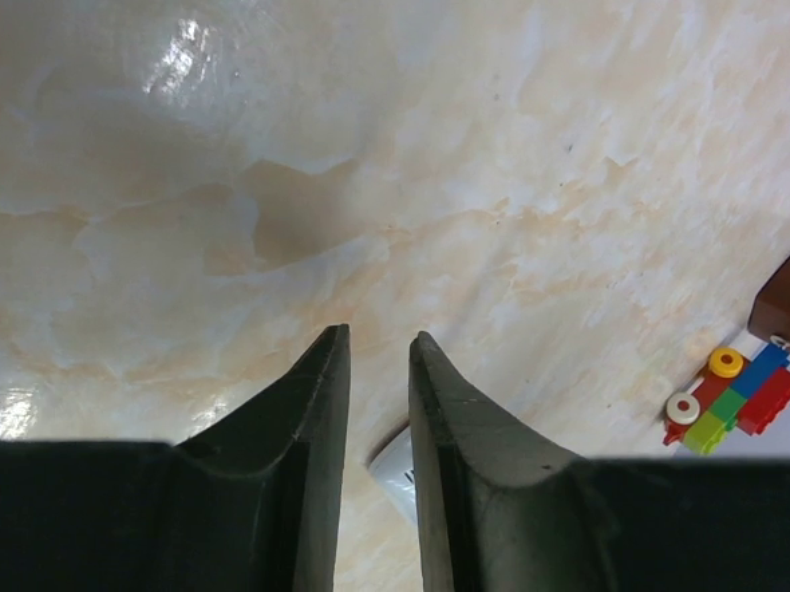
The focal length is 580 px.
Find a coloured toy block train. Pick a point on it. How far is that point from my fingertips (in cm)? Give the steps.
Where the fingertips would meet: at (375, 346), depth ~ 14.9 cm
Coloured toy block train: at (738, 394), depth ~ 54.1 cm
Forward = object depth - fingertip depth = 54.1 - 14.9 = 39.2 cm
Right of the fingertips ~ 34.3 cm
Down from the fingertips ~ 9.8 cm
Distance = sqrt(forward**2 + right**2 + down**2) = sqrt(39.2**2 + 34.3**2 + 9.8**2) = 53.0 cm
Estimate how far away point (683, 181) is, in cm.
28.1
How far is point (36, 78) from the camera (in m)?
0.09
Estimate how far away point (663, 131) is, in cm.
23.8
